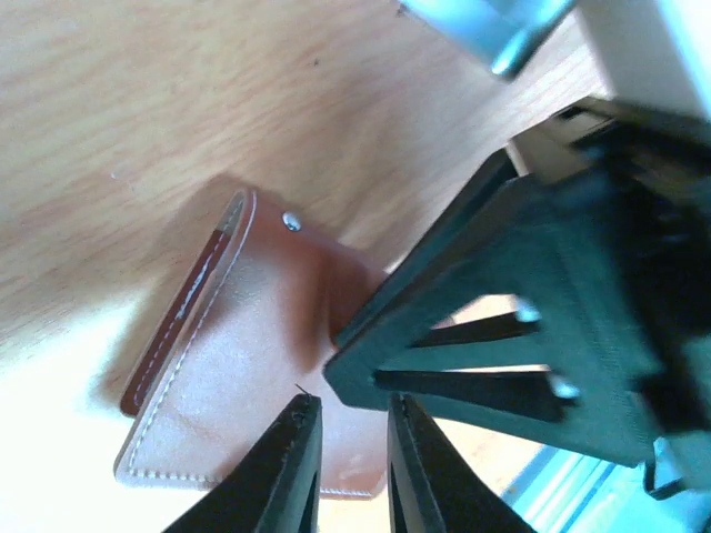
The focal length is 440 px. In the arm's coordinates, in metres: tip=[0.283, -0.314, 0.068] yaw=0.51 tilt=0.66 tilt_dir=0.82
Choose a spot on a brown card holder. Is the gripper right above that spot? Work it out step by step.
Brown card holder: at (262, 302)
Going straight down, the gripper lands at: (267, 343)
Offset right in the picture ~ 0.000 m
Offset up in the picture ~ 0.014 m
Picture right, in the arm's axes = (cos(yaw), sin(yaw)) = (cos(0.51), sin(0.51)) = (0.873, 0.488)
Picture up, in the arm's axes = (-sin(yaw), cos(yaw)) = (-0.488, 0.873)
Move = offset right * picture right + offset up * picture up = 0.000 * (0.873, 0.488) + 0.014 * (-0.488, 0.873) = (-0.007, 0.012) m
New position = tip + move = (0.283, -0.314) + (-0.007, 0.012) = (0.276, -0.302) m
Distance to move = sqrt((-0.007)**2 + 0.012**2) = 0.014 m
Lined up (within 0.02 m)? 0.014 < 0.02, so yes
